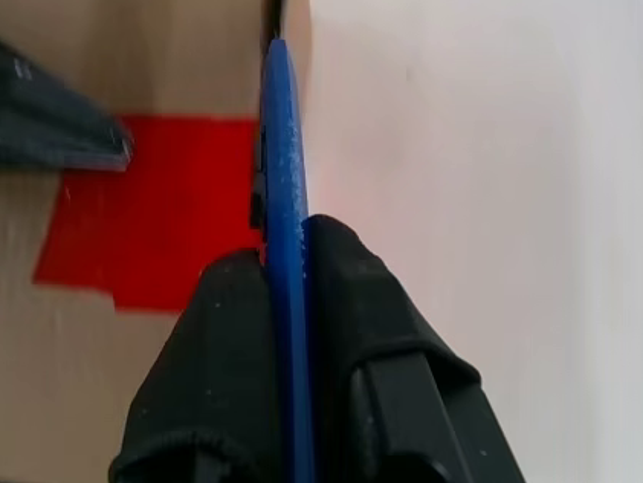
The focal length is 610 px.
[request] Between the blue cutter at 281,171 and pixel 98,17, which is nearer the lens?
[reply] The blue cutter at 281,171, I think.
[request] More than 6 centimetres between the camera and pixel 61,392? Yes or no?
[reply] yes
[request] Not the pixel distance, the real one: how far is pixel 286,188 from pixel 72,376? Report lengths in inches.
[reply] Roughly 2.9 inches in a straight line.
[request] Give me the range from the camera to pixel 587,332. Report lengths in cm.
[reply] It's 18.9 centimetres away.
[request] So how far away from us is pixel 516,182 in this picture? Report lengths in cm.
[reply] Around 19.5 centimetres.
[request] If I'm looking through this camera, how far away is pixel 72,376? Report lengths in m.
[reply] Maybe 0.128 metres.
